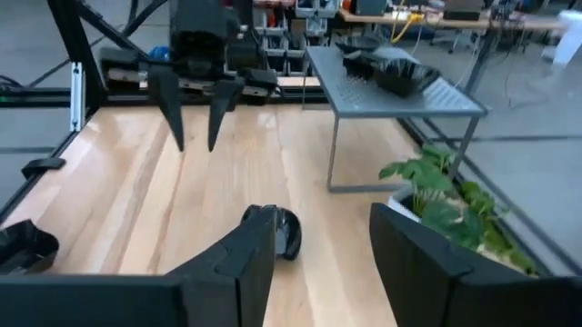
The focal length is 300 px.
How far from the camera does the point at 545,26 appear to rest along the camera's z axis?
2.258m

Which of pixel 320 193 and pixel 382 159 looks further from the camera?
pixel 382 159

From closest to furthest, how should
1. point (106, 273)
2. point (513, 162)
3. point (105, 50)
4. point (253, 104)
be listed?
point (105, 50) → point (106, 273) → point (253, 104) → point (513, 162)

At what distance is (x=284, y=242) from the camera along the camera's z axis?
38.6 cm

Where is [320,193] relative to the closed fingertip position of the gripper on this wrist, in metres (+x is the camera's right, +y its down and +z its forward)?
(0.038, 0.030, 0.394)

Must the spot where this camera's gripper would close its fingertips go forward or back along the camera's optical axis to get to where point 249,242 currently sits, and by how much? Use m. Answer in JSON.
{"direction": "back", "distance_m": 0.037}

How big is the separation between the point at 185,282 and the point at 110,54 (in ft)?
1.051

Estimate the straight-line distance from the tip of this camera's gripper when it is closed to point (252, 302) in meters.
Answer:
0.046

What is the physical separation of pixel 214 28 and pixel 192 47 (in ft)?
0.140

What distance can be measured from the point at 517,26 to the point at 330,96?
2.582 metres

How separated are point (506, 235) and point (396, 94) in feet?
0.819

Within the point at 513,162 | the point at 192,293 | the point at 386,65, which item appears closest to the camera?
the point at 192,293

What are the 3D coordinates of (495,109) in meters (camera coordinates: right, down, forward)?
(1.934, -0.530, 2.760)

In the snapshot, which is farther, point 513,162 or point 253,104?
point 513,162

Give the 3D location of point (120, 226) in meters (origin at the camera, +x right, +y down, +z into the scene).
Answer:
(-0.249, 0.090, 0.421)

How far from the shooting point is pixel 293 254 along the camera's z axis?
1.234 ft

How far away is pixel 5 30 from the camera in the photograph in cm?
312.4

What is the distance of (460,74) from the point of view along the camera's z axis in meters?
3.201

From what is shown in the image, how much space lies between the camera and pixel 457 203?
1.163ft

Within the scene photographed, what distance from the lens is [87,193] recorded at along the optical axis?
470 millimetres

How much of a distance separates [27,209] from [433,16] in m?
2.592

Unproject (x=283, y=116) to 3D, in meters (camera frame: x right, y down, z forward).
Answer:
(-0.022, -0.118, 0.715)

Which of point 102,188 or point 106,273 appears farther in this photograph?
point 102,188

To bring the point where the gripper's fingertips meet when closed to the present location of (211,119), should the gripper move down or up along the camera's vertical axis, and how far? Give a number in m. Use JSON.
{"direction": "up", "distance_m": 0.068}

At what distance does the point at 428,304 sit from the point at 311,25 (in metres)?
2.260

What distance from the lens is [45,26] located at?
333.4 centimetres

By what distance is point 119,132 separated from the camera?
0.621 m
